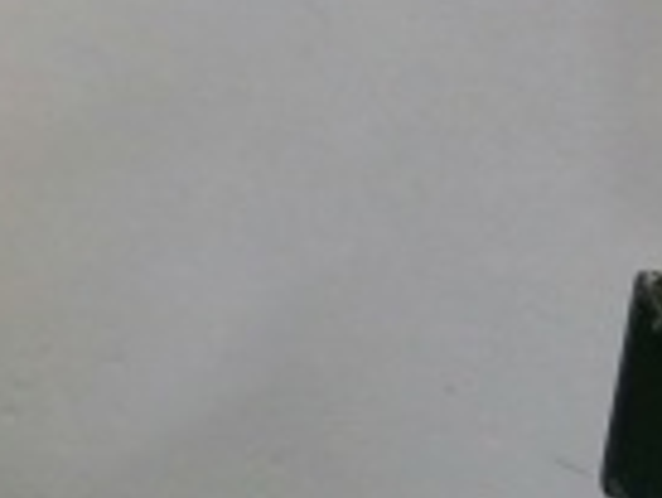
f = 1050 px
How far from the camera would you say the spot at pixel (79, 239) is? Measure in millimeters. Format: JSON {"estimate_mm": 177}
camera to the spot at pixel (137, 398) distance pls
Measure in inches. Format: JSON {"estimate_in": 6.4}
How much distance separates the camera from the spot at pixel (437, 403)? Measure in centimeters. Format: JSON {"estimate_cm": 17.8}
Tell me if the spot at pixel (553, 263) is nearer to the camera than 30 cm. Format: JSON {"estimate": true}
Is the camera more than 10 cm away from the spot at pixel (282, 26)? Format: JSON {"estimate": true}
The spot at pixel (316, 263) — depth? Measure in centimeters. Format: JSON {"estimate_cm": 18.8}
